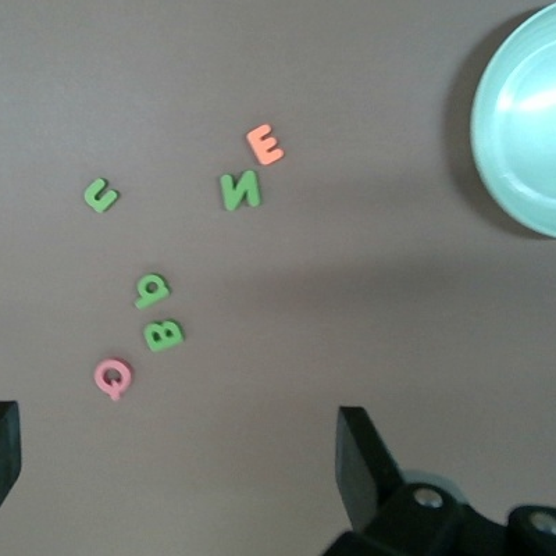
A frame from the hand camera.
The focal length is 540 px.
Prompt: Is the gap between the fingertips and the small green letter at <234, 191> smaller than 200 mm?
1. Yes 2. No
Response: 2

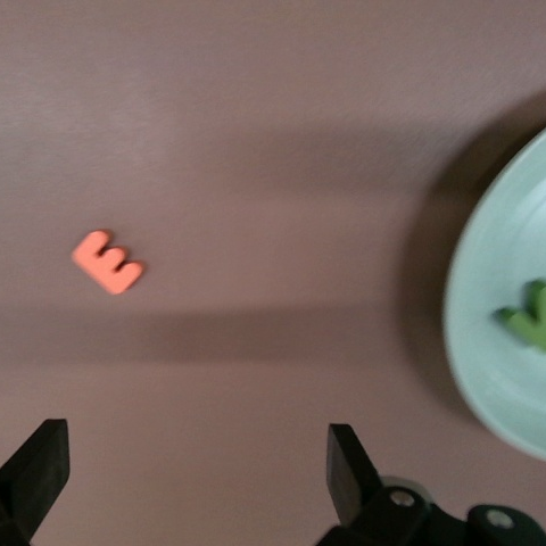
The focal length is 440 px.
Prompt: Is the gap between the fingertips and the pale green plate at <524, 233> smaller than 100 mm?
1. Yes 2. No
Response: 2

